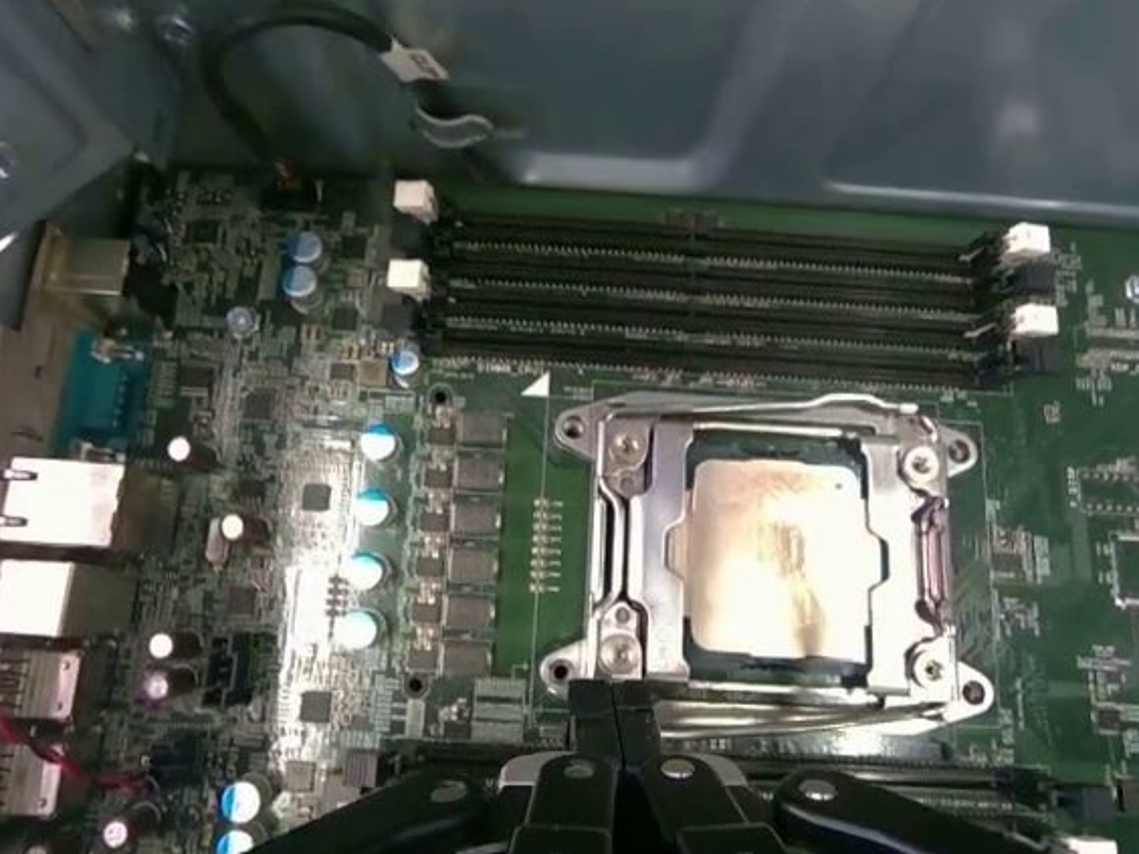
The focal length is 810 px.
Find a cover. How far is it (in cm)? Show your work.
Pixel: (629, 523)
Edge pixels: (766, 732), (770, 403)
Size in the image = sqrt((770 - 766)^2 + (732 - 403)^2) = 329 px
True size ≈ 7.5 cm
Depth = focal length * true size / size in the image = 810 * 7.5 / 329 = 18.5 cm
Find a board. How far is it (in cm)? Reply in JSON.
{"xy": [526, 584], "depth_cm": 18.2}
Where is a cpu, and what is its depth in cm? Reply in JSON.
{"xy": [776, 558], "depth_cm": 17.9}
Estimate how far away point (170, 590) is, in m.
0.179
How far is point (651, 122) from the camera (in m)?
0.184
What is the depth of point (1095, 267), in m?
0.207
